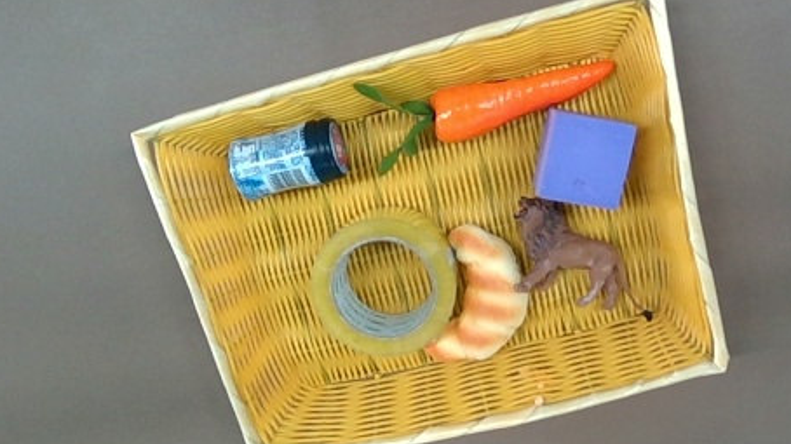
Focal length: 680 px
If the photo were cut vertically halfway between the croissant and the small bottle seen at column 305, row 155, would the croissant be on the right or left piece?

right

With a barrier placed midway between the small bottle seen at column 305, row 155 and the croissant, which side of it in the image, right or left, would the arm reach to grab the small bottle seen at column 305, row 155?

left

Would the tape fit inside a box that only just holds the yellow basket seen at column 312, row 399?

yes

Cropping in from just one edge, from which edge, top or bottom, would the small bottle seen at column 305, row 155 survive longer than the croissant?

bottom

